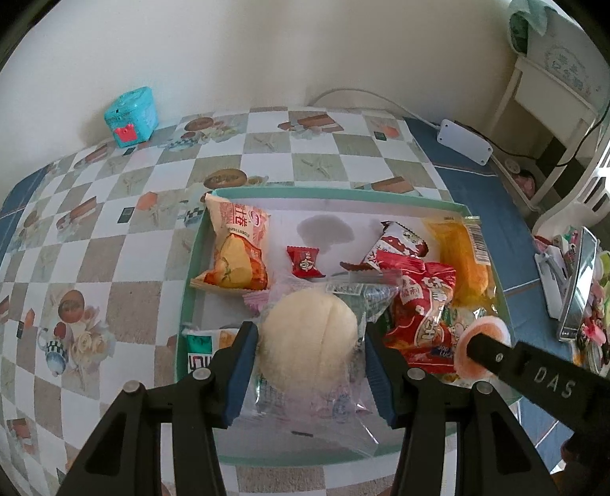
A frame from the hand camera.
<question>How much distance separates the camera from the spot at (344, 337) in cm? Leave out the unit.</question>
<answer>10.7</answer>
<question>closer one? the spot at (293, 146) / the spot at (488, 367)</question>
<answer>spot at (488, 367)</answer>
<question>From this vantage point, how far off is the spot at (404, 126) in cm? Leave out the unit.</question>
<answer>39.2</answer>
